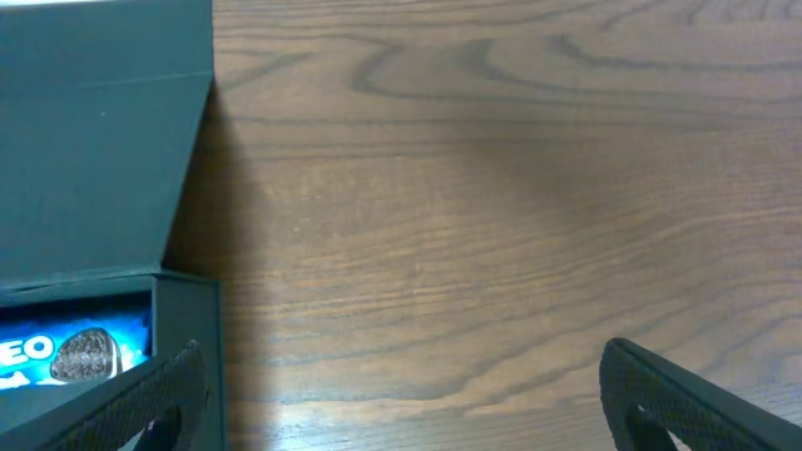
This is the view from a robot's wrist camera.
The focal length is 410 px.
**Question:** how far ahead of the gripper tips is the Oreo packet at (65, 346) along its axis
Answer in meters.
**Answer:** The Oreo packet at (65, 346): 0.112 m.

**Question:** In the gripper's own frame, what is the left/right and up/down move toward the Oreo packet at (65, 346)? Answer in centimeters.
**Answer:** You'd move 19.6 cm to the left and 9.3 cm down.

